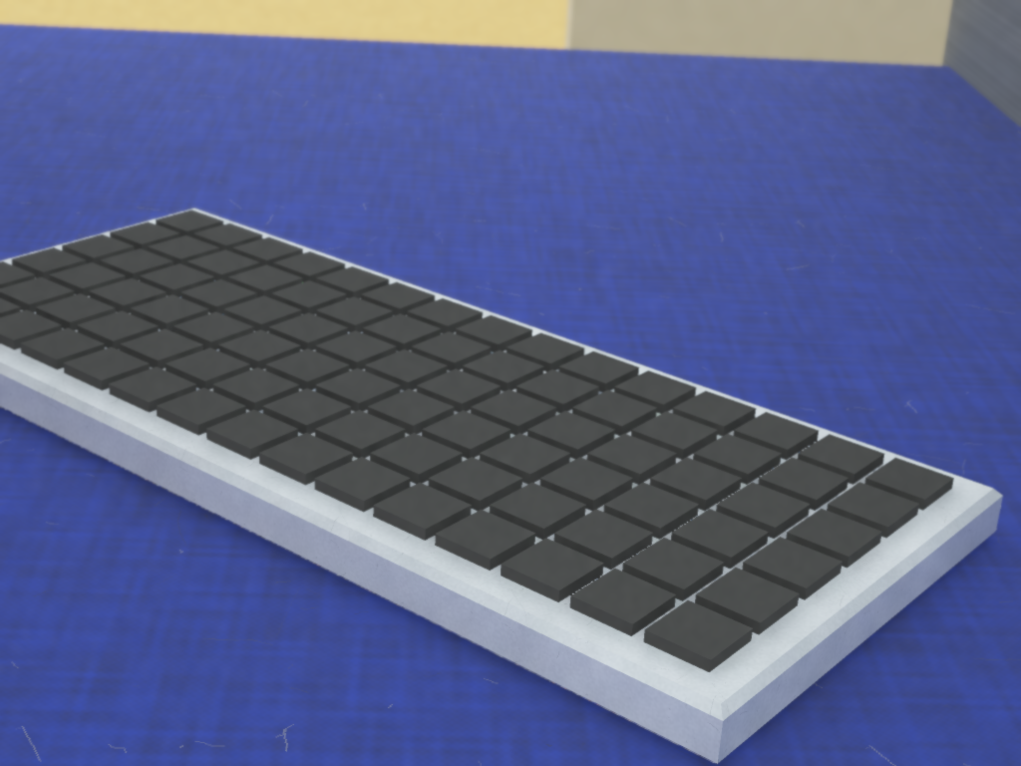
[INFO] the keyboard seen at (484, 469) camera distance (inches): 15.8
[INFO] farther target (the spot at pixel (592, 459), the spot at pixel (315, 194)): spot at pixel (315, 194)
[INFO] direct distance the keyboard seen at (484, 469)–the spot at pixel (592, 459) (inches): 1.1
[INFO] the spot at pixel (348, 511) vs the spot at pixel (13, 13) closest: spot at pixel (348, 511)
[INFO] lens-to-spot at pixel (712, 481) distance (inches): 15.8
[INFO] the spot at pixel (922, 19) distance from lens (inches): 110.1
